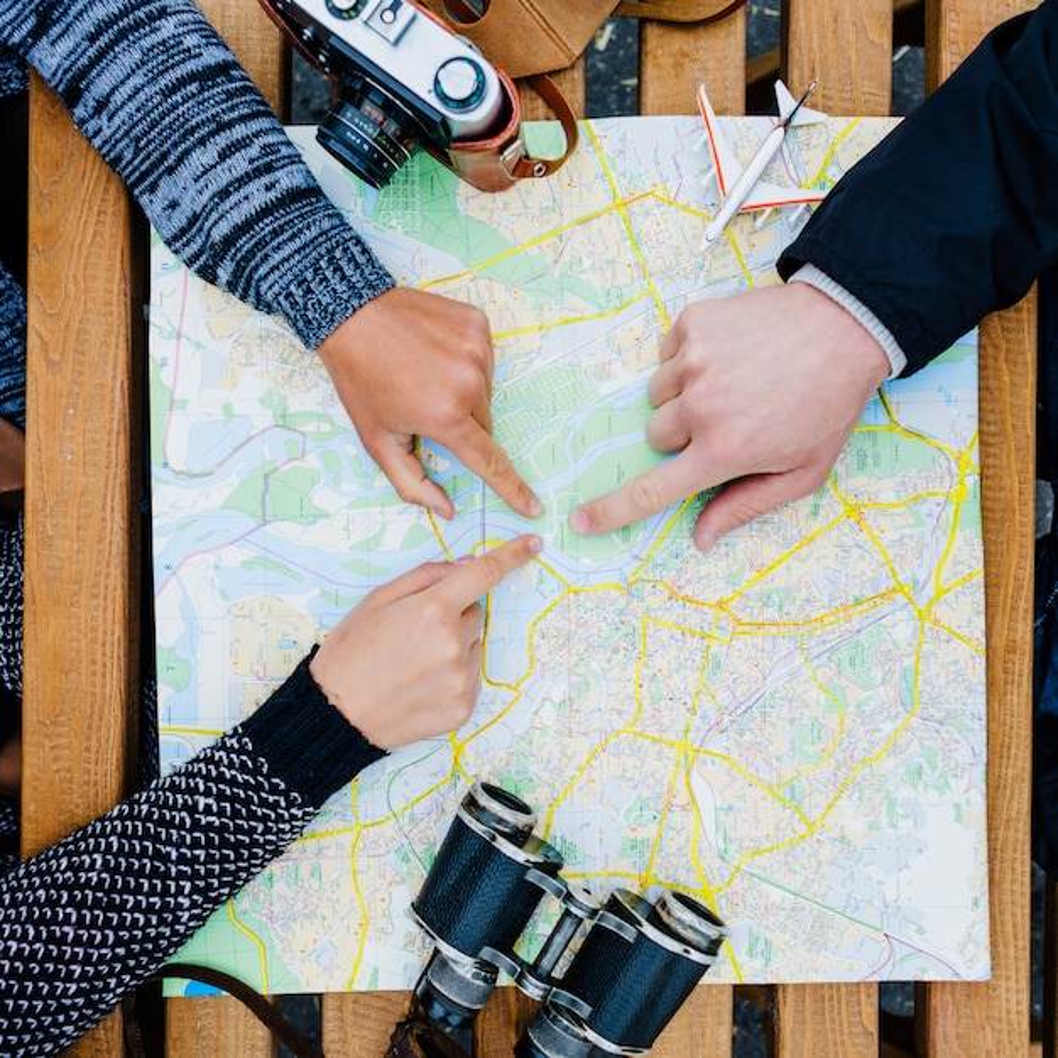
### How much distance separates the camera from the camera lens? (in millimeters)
719

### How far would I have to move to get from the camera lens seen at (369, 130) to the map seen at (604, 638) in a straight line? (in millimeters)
293

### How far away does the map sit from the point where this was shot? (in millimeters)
778

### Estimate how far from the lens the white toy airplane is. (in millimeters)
770

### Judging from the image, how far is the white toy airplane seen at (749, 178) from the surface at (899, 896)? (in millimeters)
397

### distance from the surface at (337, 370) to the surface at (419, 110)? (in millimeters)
142

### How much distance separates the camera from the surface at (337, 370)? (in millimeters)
758

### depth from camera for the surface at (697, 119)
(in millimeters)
786

